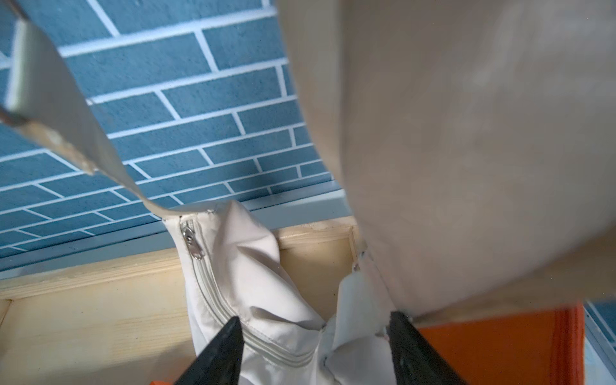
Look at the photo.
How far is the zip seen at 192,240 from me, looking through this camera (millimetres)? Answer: Its depth is about 181mm.
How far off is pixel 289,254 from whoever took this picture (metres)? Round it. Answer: Its depth is about 0.34m.
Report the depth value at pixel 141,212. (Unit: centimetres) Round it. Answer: That's 38cm.
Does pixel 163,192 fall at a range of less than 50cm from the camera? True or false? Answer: true
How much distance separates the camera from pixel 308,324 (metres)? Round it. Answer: Depth: 0.25m.
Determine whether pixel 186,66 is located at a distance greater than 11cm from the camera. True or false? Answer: true
